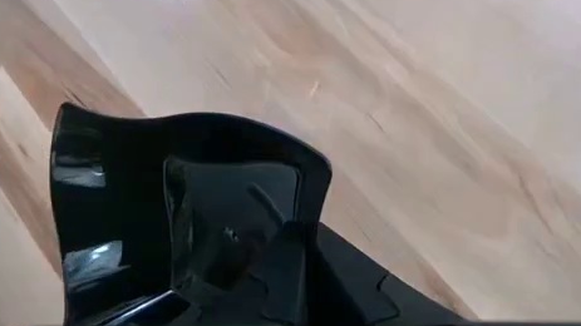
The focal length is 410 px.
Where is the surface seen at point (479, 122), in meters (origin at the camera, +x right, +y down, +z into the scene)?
(0.056, -0.012, 0.124)

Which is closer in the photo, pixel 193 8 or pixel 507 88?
pixel 507 88

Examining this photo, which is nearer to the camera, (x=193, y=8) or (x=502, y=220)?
(x=502, y=220)

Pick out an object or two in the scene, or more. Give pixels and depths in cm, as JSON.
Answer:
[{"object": "dish", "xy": [181, 217], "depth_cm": 11.7}]

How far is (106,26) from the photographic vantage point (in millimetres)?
169

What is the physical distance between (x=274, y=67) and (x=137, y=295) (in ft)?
0.290

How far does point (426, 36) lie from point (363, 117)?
3.1 centimetres

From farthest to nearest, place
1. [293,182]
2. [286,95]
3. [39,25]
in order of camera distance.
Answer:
[39,25] > [286,95] > [293,182]

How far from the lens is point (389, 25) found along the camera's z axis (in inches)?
5.17

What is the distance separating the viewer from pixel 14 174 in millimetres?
190

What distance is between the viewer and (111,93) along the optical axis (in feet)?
0.554

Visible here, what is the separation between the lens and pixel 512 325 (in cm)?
3.6

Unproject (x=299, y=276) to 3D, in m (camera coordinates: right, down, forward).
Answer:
(0.001, 0.020, 0.073)

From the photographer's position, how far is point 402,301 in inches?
2.54

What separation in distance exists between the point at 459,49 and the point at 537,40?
20 mm

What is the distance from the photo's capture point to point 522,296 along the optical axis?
4.77 inches

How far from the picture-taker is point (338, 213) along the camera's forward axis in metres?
0.138

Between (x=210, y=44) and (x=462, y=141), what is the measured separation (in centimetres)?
9.5
